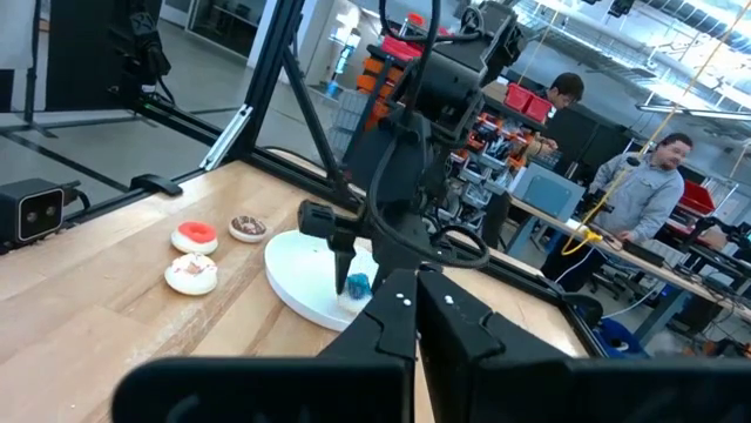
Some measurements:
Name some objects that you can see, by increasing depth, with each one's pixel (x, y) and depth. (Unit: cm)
1. black camera: [31, 209]; 33.5 cm
2. white frosted donut: [194, 274]; 37.8 cm
3. white frosted donut: [200, 237]; 43.0 cm
4. red frosted donut: [197, 232]; 43.8 cm
5. white frosted donut: [247, 229]; 50.7 cm
6. red plastic bin: [518, 98]; 210.0 cm
7. red plastic bin: [538, 108]; 210.5 cm

